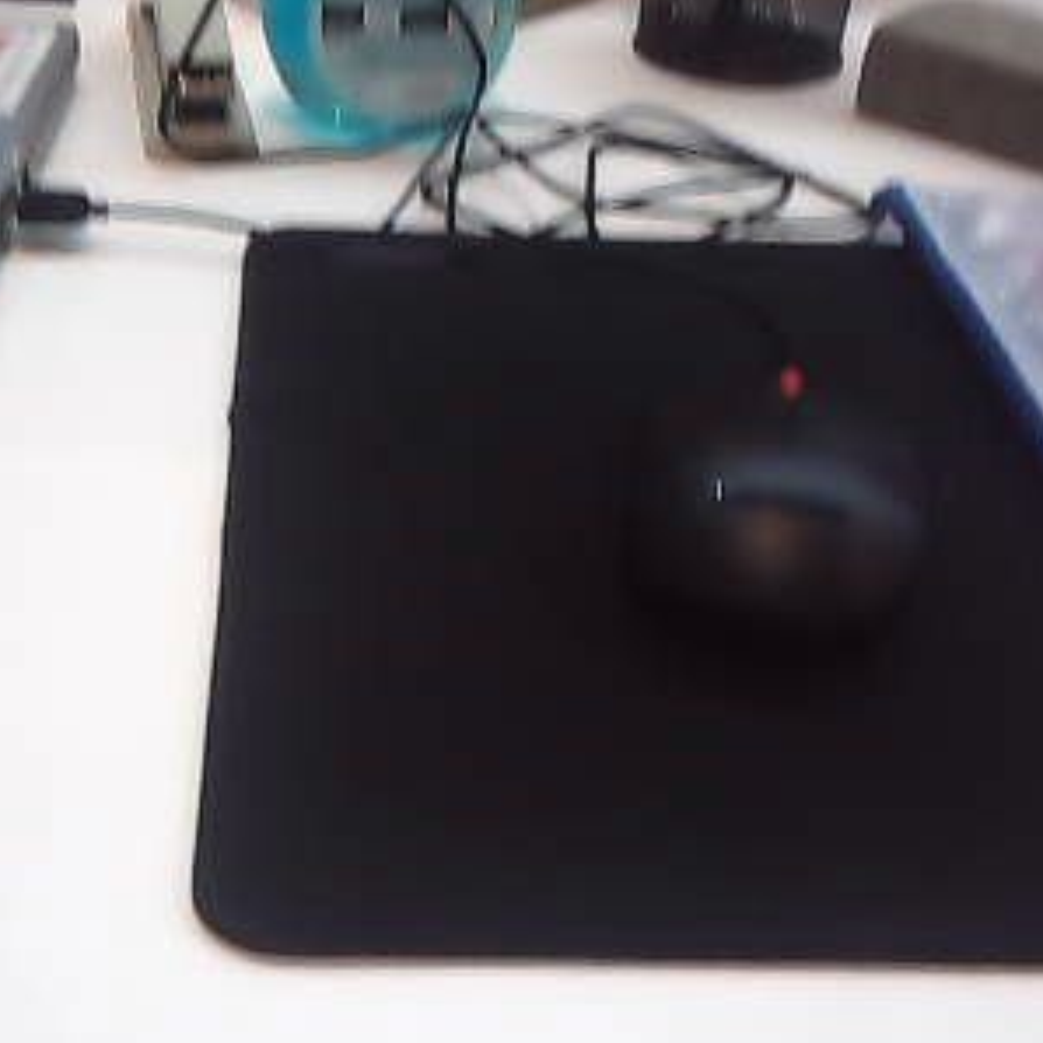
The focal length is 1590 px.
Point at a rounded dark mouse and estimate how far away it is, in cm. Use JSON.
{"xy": [778, 505], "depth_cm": 32.2}
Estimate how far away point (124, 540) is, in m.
0.355
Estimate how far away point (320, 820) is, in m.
0.283
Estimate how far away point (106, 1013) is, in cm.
25.1
